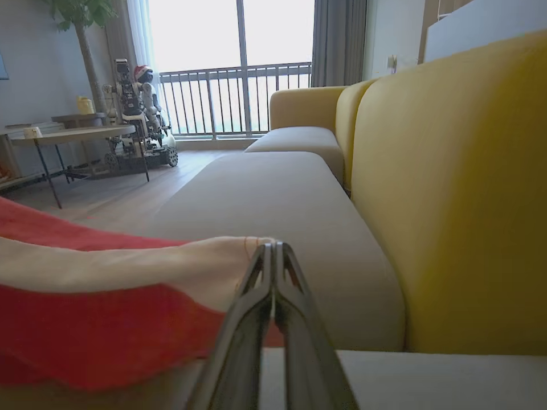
Query: does the surface at (359, 109) exceed 26 inches in distance from the camera
Result: yes
Query: How much is the distance from the surface at (23, 322) to the surface at (128, 104), in inches? Digits only.
Result: 102
Query: How far is the surface at (518, 184) from where the picture was taken, in inches? Digits only.
Result: 12
